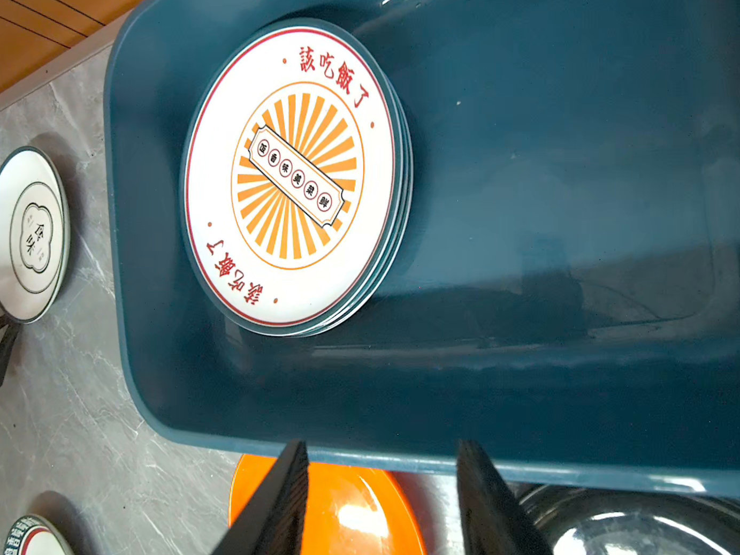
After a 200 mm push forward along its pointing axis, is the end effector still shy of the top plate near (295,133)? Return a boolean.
False
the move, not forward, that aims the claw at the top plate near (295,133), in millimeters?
left: 51, up: 49
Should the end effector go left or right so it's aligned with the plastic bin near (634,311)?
right
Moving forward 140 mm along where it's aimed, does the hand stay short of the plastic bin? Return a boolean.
False
